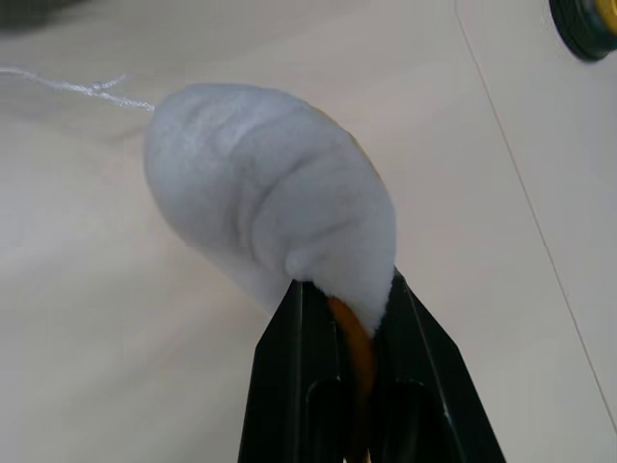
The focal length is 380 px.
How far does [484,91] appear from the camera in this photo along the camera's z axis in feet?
0.753

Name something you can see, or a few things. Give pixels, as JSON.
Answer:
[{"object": "thin white thread", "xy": [88, 86]}]

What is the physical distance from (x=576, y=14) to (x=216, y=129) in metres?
0.334

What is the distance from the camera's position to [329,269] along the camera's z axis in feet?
0.221

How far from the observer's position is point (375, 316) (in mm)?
65

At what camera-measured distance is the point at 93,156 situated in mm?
120

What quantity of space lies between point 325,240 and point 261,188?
0.018m

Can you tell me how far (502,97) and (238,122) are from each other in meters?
0.214

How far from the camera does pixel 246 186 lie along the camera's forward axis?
80 mm

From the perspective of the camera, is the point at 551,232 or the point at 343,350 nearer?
the point at 343,350

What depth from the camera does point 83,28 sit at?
0.417 ft

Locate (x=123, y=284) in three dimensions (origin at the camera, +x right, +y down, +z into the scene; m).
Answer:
(-0.060, 0.018, 0.123)

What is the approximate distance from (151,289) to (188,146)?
0.054m

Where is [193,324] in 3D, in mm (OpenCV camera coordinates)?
(-38, 32, 125)

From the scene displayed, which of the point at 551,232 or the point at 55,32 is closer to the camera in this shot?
the point at 55,32

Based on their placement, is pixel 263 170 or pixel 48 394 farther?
pixel 48 394

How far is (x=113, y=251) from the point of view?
0.397 ft

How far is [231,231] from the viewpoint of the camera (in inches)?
3.63
